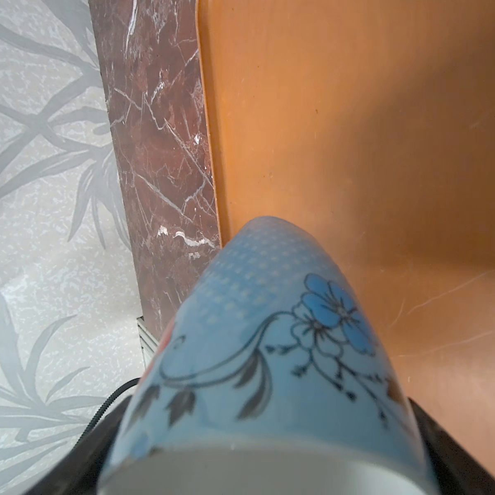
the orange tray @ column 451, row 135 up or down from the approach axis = up
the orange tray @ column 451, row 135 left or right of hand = right
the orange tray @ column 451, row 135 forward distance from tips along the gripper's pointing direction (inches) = 2.9
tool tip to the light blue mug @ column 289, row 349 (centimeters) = 4.4
